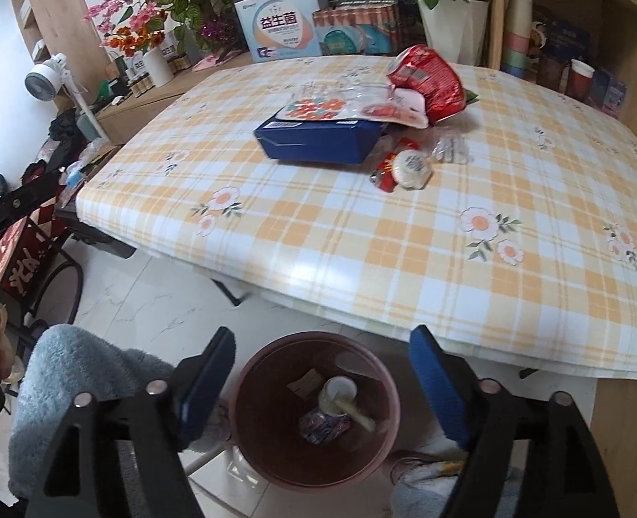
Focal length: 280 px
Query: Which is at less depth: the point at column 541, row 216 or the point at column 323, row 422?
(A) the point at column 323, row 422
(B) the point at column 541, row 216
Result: B
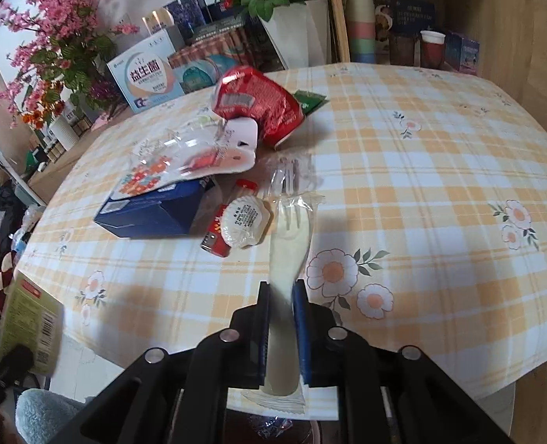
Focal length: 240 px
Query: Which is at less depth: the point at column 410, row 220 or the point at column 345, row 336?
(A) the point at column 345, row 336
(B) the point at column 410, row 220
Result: A
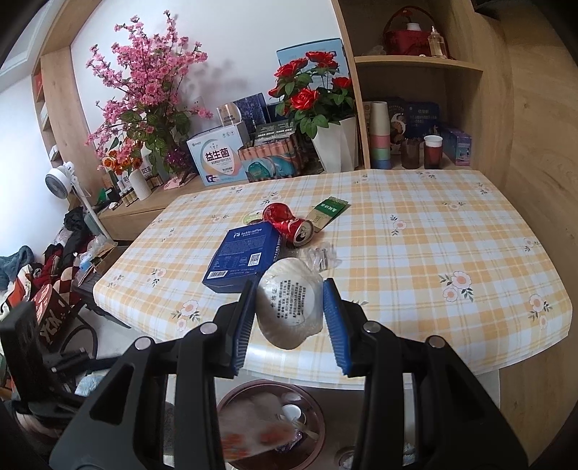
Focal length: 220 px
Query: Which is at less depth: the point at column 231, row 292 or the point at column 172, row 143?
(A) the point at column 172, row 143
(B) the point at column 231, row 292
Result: B
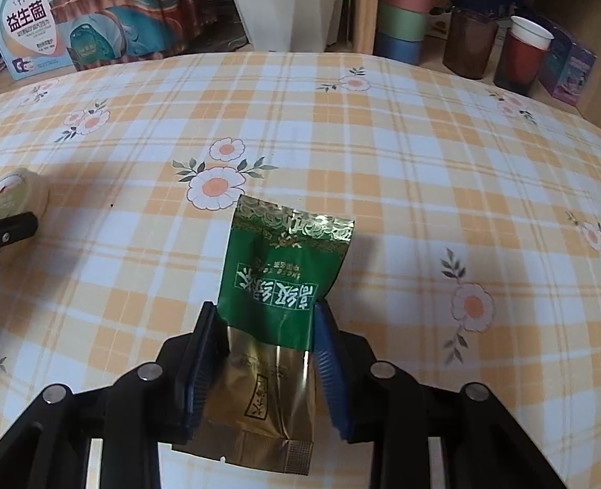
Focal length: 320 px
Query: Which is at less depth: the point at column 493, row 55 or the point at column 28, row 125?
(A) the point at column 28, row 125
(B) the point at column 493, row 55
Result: A
